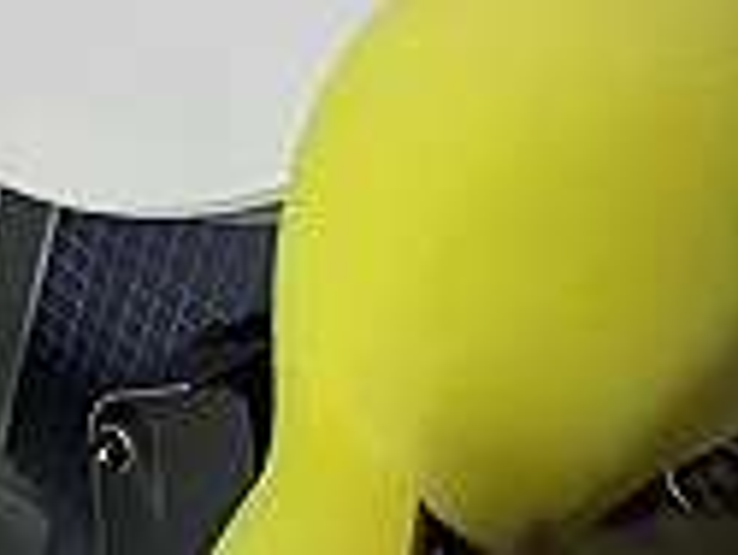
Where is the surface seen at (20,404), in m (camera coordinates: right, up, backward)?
(-0.728, -0.266, -1.088)

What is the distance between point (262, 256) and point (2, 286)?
546 millimetres

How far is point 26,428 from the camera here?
43.11 inches

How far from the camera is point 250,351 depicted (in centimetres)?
58.7

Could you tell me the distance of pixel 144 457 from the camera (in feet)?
1.801

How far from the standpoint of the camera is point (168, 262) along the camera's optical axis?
851 millimetres

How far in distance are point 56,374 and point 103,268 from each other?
0.279 metres

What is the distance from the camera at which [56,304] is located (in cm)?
99.3

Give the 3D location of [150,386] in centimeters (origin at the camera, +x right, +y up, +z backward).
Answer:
(-23.1, -11.6, -54.9)

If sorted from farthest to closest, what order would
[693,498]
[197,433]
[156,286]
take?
[156,286], [197,433], [693,498]

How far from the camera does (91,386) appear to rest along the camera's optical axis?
38.97 inches

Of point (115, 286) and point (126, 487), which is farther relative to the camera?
point (115, 286)

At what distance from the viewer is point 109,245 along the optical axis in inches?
35.58

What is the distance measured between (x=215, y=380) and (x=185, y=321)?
0.373 metres

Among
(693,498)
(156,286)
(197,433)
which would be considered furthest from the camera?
(156,286)

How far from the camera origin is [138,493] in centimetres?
55.9

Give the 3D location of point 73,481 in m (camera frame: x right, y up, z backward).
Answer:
(-0.603, -0.417, -1.059)

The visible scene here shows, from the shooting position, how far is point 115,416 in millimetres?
555

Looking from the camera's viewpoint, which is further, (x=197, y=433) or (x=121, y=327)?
(x=121, y=327)

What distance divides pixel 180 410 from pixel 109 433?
0.302ft

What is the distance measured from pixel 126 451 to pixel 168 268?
1.215 feet

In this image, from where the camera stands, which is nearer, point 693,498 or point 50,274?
point 693,498

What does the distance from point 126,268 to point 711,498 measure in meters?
0.869
